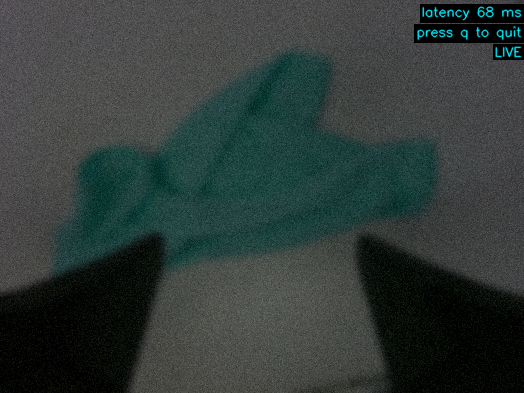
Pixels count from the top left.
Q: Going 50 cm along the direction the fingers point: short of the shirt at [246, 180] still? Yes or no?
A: no
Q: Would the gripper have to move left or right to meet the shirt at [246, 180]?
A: Hmm, left.
